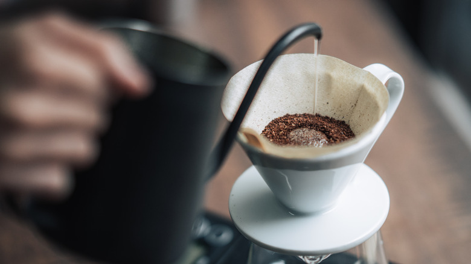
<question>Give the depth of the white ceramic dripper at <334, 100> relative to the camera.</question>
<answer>Roughly 17.9 inches.</answer>
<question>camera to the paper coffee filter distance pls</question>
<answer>Around 18.2 inches.</answer>
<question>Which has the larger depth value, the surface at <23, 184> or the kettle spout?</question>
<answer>The surface at <23, 184> is deeper.</answer>
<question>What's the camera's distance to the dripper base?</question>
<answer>Somewhere near 18.0 inches.</answer>
